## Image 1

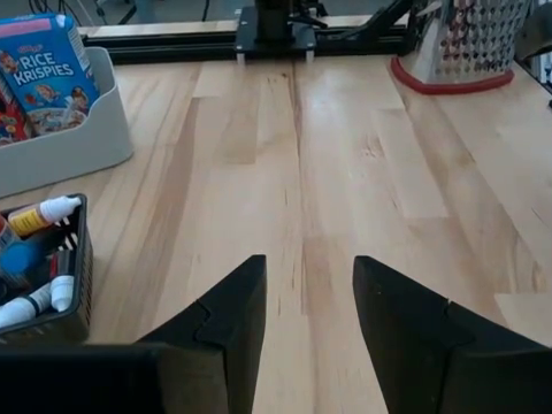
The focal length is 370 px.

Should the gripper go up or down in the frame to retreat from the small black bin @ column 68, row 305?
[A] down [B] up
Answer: B
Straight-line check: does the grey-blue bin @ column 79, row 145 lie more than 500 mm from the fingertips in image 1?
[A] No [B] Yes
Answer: A
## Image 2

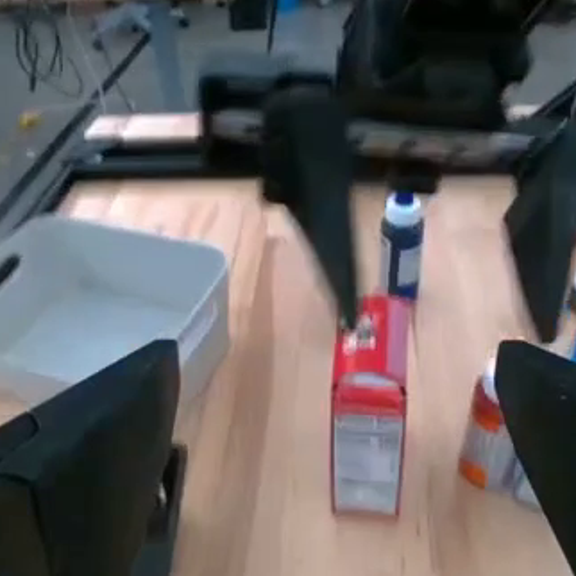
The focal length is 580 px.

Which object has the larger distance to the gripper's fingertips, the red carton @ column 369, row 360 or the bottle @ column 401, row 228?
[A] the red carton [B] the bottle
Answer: B
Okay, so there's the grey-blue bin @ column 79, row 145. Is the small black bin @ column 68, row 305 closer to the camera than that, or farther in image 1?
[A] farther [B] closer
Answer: B
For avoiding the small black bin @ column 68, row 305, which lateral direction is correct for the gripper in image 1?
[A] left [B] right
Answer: B
